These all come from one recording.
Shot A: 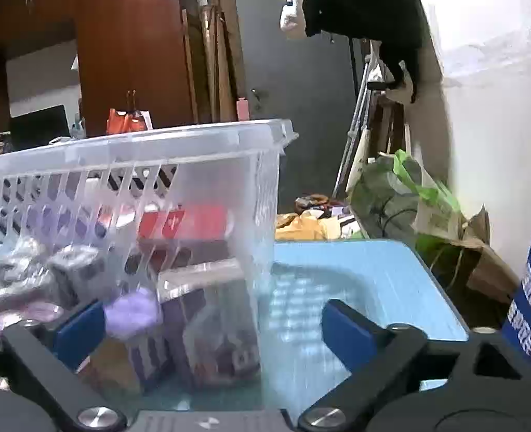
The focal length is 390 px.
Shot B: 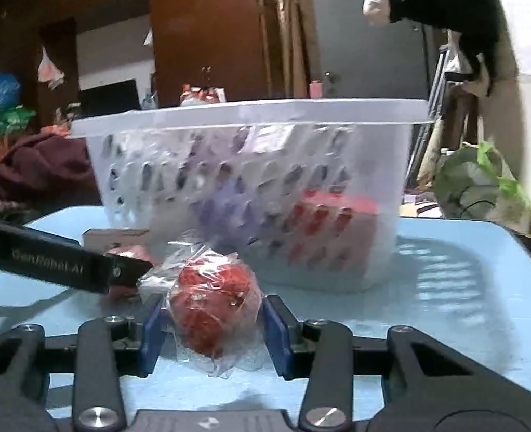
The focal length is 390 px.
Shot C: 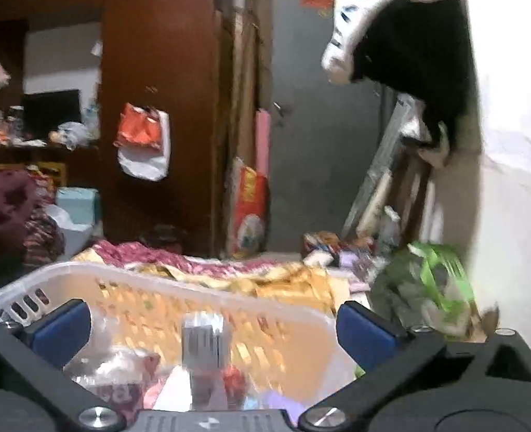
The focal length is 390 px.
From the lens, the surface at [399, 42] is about 1.02 m away.
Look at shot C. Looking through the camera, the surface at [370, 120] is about 2.53 m away.
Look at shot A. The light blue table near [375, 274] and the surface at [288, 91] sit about 2.46 m from each other.
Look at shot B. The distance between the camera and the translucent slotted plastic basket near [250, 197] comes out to 0.26 m.
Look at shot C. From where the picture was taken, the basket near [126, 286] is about 0.35 m away.
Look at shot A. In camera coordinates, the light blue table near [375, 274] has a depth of 0.32 m.
